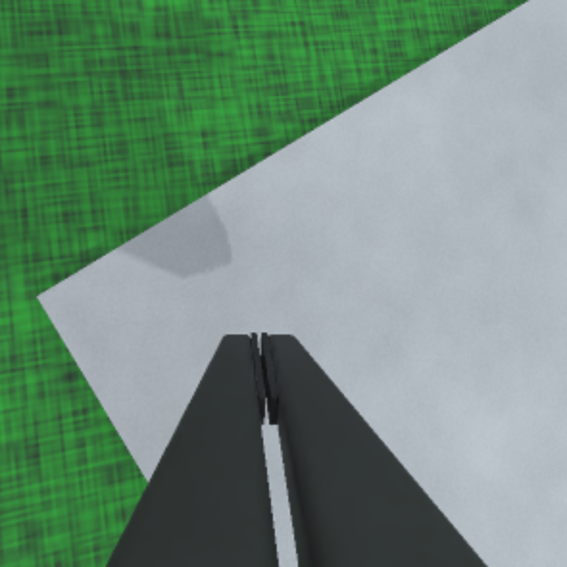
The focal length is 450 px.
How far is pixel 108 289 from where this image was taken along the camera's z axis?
114mm

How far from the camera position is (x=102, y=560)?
0.121 meters

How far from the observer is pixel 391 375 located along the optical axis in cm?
14.5

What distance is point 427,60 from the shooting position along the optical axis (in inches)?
5.87

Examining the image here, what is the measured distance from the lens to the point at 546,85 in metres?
0.163

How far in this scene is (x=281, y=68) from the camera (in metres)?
0.131

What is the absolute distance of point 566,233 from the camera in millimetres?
166
